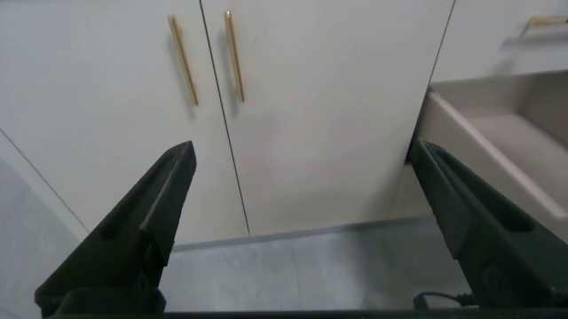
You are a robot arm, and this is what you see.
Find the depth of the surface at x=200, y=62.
480 mm
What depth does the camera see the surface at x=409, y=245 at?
934 mm
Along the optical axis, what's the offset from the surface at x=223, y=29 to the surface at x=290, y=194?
292 mm
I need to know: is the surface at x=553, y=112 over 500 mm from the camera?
Yes
